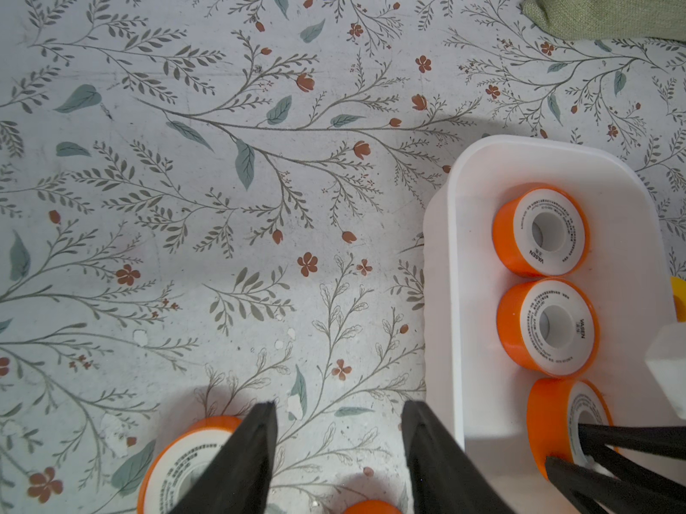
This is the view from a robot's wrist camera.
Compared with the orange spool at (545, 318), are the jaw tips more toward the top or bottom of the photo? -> bottom
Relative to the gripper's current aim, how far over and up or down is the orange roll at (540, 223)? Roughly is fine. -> right by 6 inches, up by 0 inches
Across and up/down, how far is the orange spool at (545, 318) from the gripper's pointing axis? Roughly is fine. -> right by 6 inches, down by 2 inches
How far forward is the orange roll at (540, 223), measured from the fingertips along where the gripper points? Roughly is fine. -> about 6 inches
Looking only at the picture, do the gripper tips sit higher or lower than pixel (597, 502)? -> higher
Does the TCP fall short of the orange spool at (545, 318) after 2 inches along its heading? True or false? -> true
